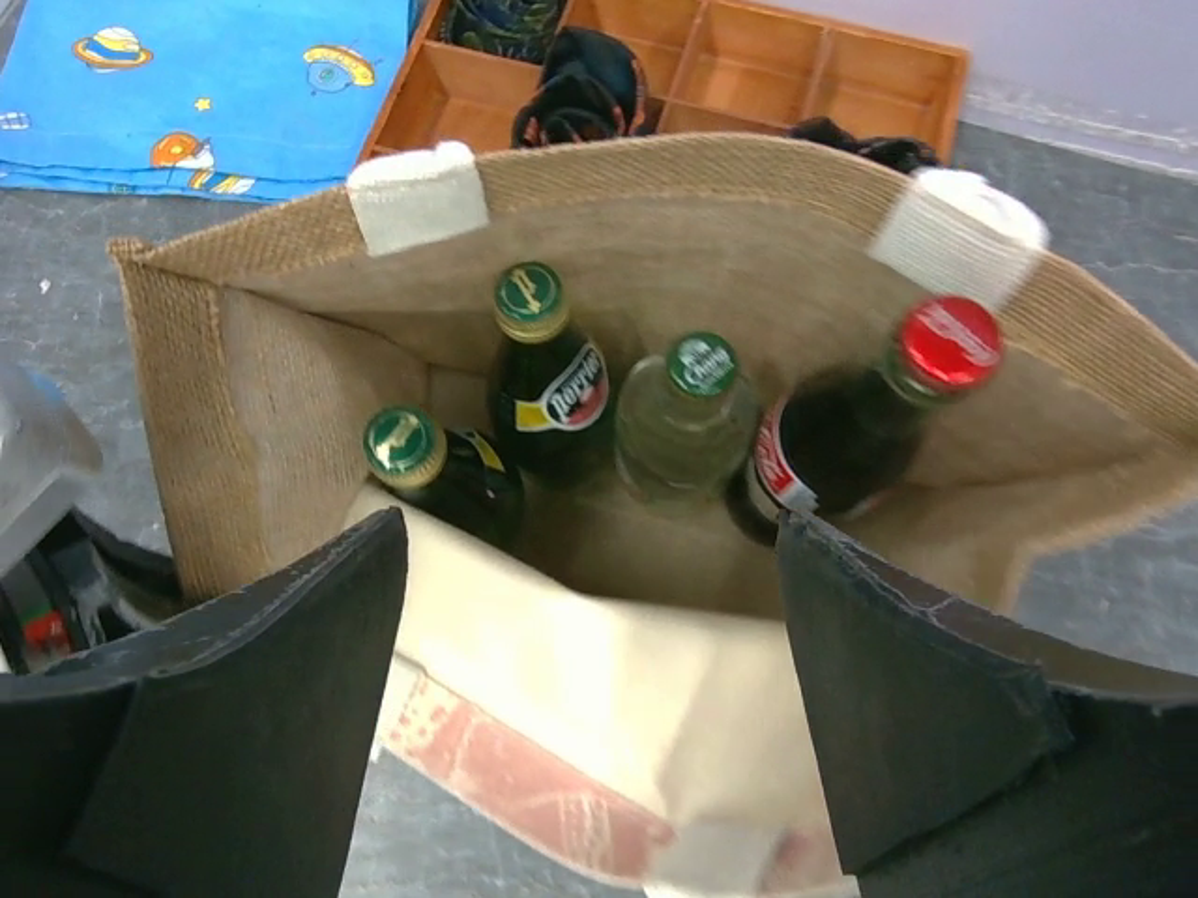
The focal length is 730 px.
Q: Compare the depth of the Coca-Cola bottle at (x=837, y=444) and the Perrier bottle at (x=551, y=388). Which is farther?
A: The Perrier bottle lies farther out.
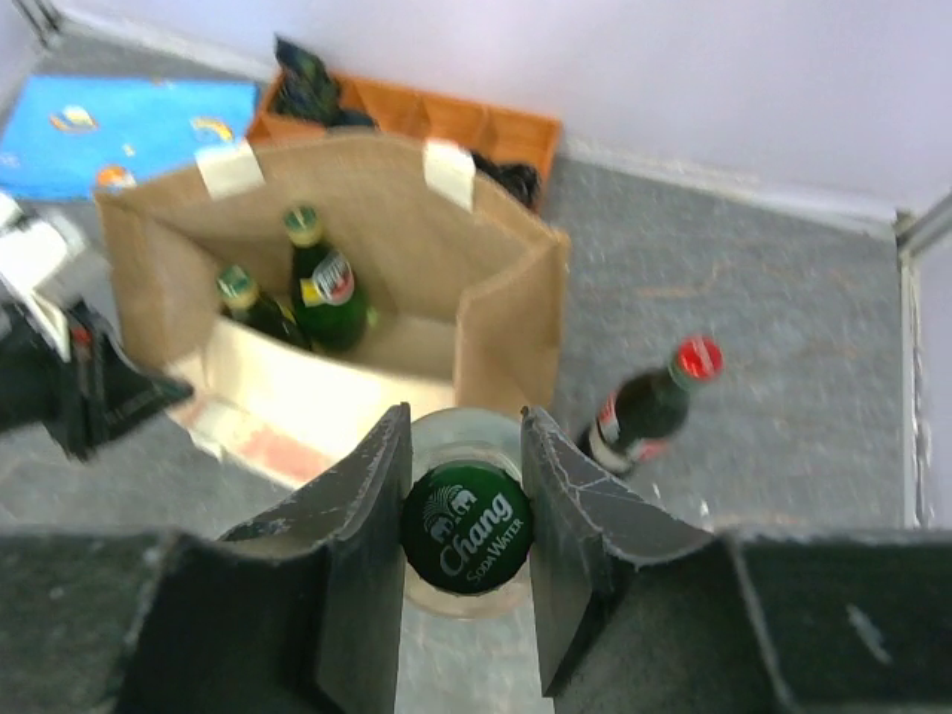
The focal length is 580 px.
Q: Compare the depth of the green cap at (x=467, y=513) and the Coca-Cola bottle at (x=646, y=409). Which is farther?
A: The Coca-Cola bottle lies farther out.
